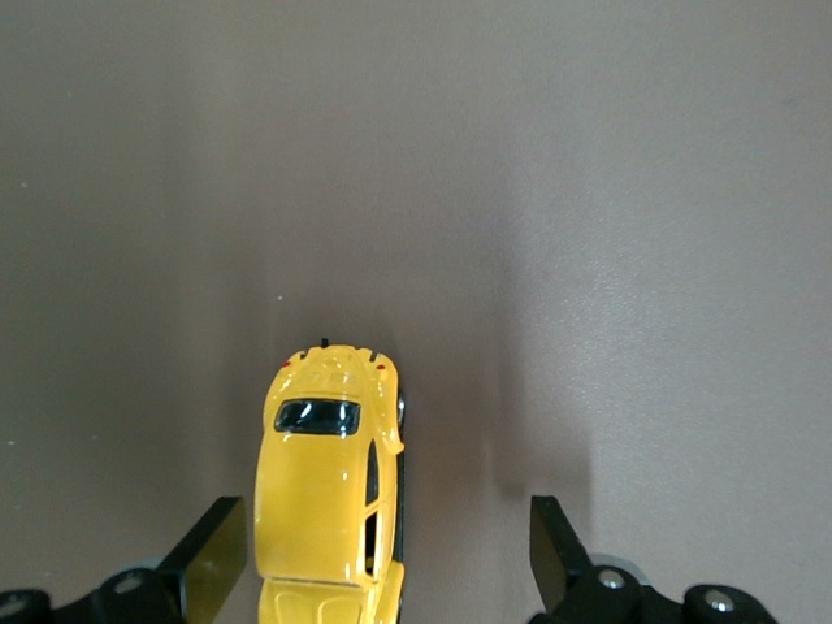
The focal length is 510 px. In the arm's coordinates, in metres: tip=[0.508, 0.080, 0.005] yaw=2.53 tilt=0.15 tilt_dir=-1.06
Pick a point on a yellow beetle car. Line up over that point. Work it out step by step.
Yellow beetle car: at (330, 467)
Going straight down, the gripper lands at: (388, 508)
Error right in the picture: about -0.012 m
Error up in the picture: about 0.019 m
Picture right, in the arm's axes = (cos(yaw), sin(yaw)) = (cos(2.53), sin(2.53)) = (-0.819, 0.574)
Picture up, in the arm's axes = (-sin(yaw), cos(yaw)) = (-0.574, -0.819)
Move = error right * picture right + error up * picture up = -0.012 * (-0.819, 0.574) + 0.019 * (-0.574, -0.819) = (-0.001, -0.022) m
Goal = tip + move = (0.508, 0.080) + (-0.001, -0.022) = (0.507, 0.058) m
Length of the move = sqrt((-0.001)^2 + (-0.022)^2) = 0.022 m
Lined up to begin with (within 0.02 m)? 0.022 >= 0.02, so no
